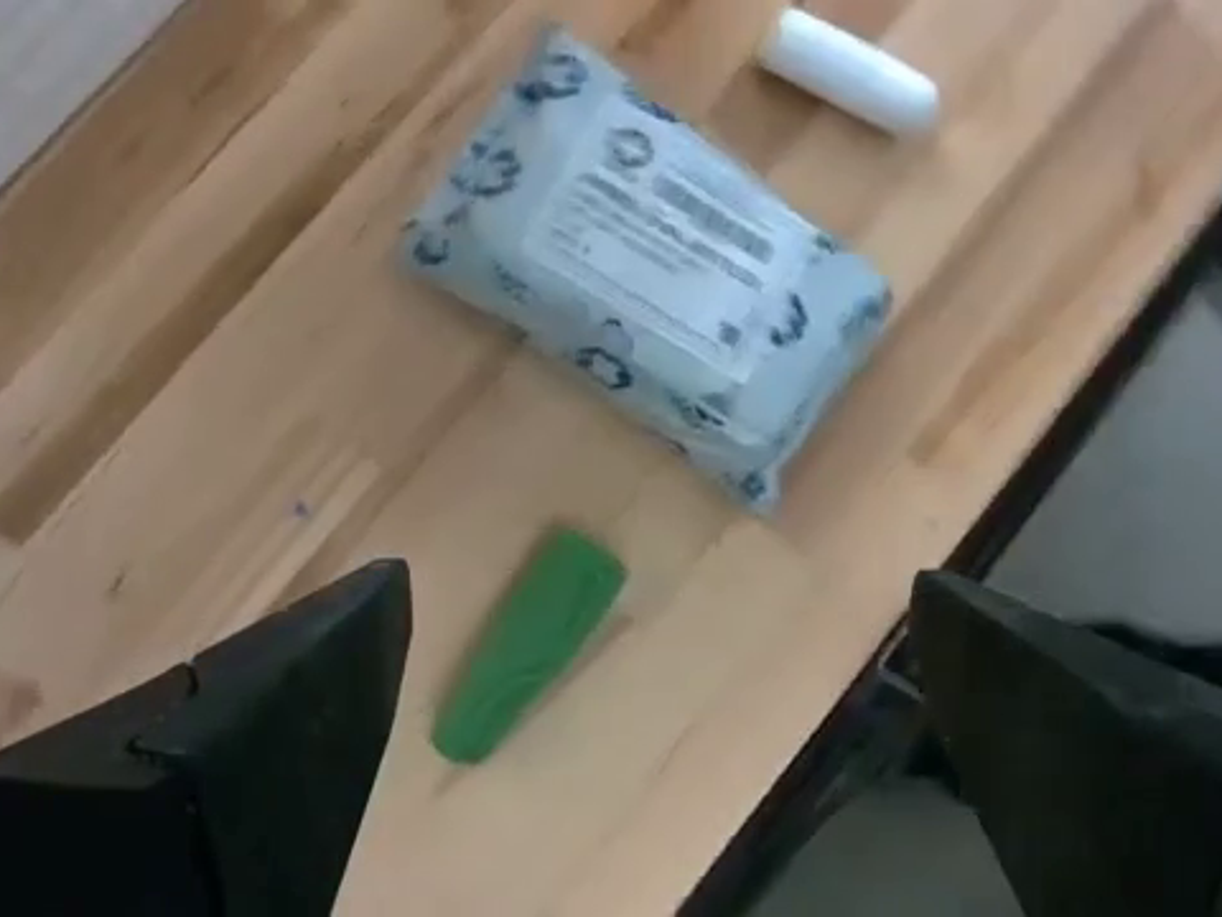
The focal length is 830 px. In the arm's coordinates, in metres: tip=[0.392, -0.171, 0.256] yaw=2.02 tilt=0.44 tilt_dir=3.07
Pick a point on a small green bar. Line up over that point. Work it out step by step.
Small green bar: at (530, 645)
Spot straight below the gripper: (490, 527)
Error right in the picture ≈ 0.014 m
Error up in the picture ≈ -0.048 m
Picture right, in the arm's axes = (cos(yaw), sin(yaw)) = (cos(2.02), sin(2.02)) = (-0.434, 0.901)
Picture up, in the arm's axes = (-sin(yaw), cos(yaw)) = (-0.901, -0.434)
Move = error right × picture right + error up × picture up = 0.014 × (-0.434, 0.901) + (-0.048) × (-0.901, -0.434) = (0.037, 0.033) m
Target = tip + move = (0.392, -0.171) + (0.037, 0.033) = (0.429, -0.138) m
Length of the move = √(0.037² + 0.033²) = 0.050 m
Lined up before moving (within 0.02 m)? 0.050 ≥ 0.02, so no
